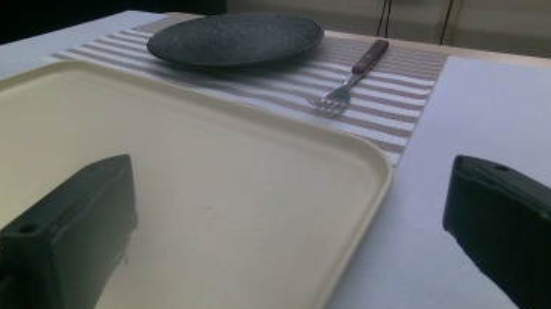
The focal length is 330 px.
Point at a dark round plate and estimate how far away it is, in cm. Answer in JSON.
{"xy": [236, 35], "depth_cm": 43.8}
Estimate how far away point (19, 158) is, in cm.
23.7
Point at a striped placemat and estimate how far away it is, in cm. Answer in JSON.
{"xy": [395, 103], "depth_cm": 28.0}
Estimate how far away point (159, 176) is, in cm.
21.1
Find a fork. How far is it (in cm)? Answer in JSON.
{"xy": [354, 77], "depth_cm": 32.4}
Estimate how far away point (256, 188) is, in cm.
19.6
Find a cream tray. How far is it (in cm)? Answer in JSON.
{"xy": [166, 184], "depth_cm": 20.5}
